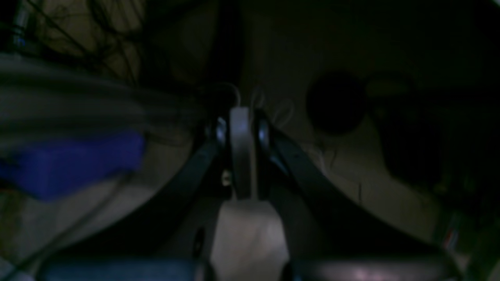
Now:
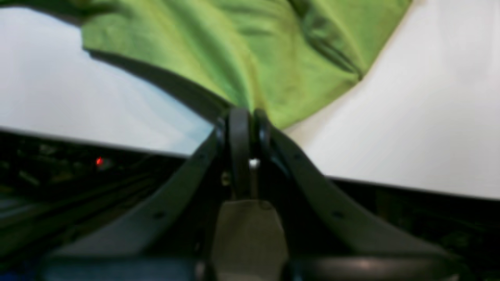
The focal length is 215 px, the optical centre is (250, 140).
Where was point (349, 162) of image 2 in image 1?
out of view
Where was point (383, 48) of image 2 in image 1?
out of view
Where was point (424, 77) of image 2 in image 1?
out of view
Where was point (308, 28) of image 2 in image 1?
out of view
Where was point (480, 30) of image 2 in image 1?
out of view
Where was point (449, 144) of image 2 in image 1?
out of view
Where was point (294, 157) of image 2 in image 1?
on the gripper
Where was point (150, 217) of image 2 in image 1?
on the gripper
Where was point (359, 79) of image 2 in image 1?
out of view
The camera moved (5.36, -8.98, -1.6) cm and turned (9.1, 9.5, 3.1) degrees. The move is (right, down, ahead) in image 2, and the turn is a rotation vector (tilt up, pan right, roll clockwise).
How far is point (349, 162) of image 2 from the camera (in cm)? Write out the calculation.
Same point in image 1: out of view, so can't triangulate
Estimated depth ≈ 16.1 cm
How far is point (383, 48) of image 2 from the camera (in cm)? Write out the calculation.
Same point in image 1: out of view, so can't triangulate
Estimated depth ≈ 16.7 cm
